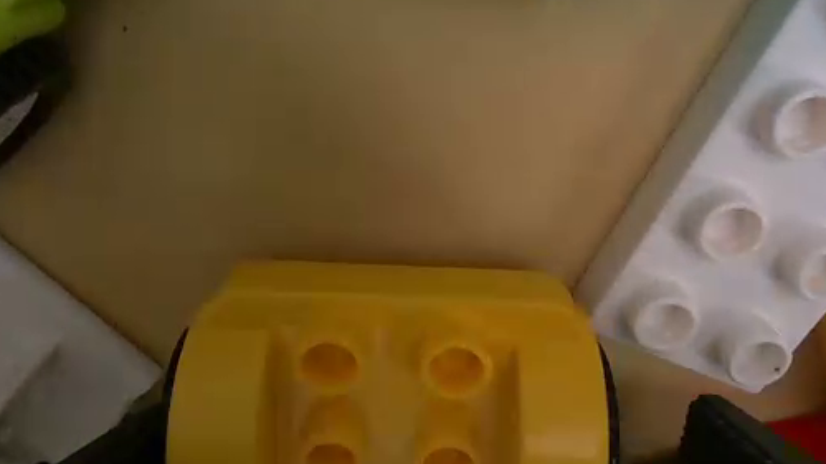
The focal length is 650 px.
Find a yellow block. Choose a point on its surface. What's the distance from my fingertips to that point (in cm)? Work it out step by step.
Where the fingertips would meet: pixel (435, 436), depth ≈ 9.5 cm
Yellow block: pixel (389, 345), depth ≈ 7.9 cm
Forward = object depth - fingertip depth = 7.9 - 9.5 = -1.6 cm
Right of the fingertips ≈ -0.6 cm
Down from the fingertips ≈ -1.7 cm
Total distance = √(forward² + right² + down²) = √((-1.6)² + (-0.6)² + (-1.7)²) = 2.4 cm
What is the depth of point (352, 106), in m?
0.09
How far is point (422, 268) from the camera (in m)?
0.10
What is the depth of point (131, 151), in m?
0.10
